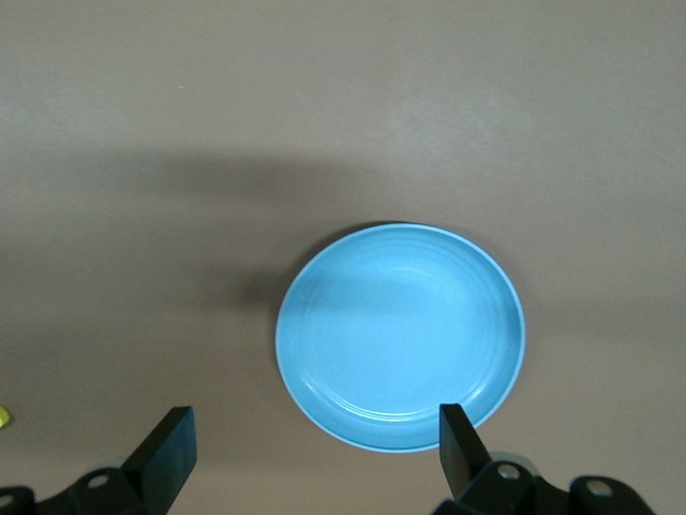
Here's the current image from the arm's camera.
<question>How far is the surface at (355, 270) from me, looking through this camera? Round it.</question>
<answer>33cm</answer>
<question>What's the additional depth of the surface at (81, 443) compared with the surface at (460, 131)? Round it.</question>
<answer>8cm</answer>
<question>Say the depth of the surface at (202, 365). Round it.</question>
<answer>36cm</answer>
